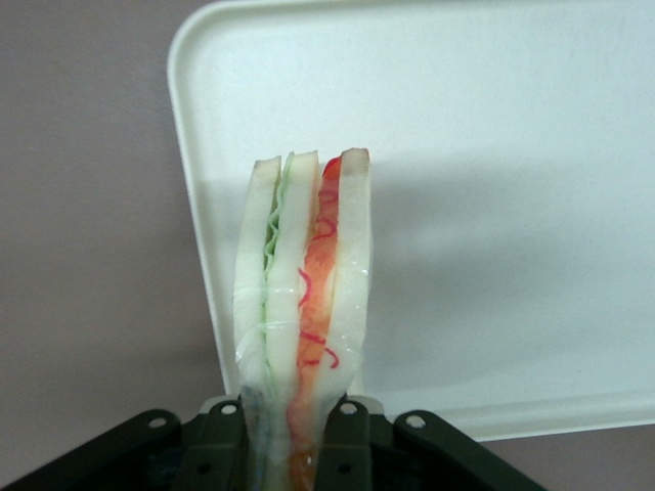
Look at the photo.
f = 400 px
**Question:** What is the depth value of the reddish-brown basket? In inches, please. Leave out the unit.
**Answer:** not visible

